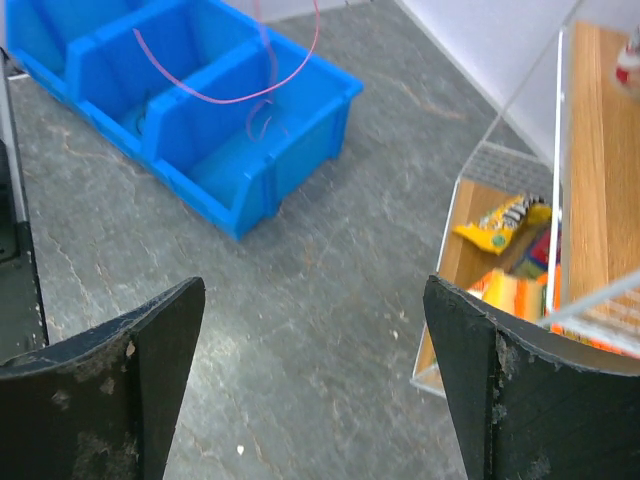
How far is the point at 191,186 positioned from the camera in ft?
1.510

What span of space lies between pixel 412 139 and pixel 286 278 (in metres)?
0.300

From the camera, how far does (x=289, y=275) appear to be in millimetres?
475

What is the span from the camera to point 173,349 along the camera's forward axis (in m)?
0.119

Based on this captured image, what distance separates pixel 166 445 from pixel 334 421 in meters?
0.319

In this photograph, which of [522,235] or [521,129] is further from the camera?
[521,129]

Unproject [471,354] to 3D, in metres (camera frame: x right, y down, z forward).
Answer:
(0.042, 0.031, 0.107)

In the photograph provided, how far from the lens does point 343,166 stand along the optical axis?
56.3cm

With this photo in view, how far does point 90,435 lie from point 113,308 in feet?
1.351

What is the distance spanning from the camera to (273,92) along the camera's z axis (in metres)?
0.588

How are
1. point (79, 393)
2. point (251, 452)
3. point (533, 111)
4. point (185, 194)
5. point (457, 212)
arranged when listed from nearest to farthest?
point (79, 393) < point (251, 452) < point (185, 194) < point (457, 212) < point (533, 111)

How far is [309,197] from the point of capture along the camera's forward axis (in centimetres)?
53.3

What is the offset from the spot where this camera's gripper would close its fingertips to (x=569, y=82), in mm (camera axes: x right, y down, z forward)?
(203, -145, 159)

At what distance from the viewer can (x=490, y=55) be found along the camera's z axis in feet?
2.155

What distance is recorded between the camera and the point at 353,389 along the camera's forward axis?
417mm

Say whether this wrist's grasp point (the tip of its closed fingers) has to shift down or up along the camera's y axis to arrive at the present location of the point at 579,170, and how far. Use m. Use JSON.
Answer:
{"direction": "up", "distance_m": 0.064}

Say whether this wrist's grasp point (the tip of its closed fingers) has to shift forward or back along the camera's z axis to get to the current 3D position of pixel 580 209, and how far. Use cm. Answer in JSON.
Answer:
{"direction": "forward", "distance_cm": 8.8}

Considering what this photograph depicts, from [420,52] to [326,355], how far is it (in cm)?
57.2

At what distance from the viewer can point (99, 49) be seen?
0.493 meters

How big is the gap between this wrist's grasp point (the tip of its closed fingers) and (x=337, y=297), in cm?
32.2

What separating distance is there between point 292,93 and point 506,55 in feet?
1.181

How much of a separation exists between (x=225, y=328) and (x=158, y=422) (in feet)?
1.114

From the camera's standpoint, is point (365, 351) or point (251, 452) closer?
point (251, 452)

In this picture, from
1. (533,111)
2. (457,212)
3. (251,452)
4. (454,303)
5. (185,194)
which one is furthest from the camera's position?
(533,111)

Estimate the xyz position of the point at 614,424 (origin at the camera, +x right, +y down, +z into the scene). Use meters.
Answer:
(0.044, 0.027, 0.057)

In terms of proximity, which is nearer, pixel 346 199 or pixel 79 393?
pixel 79 393

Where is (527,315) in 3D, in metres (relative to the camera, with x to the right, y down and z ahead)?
(0.178, 0.064, 0.329)
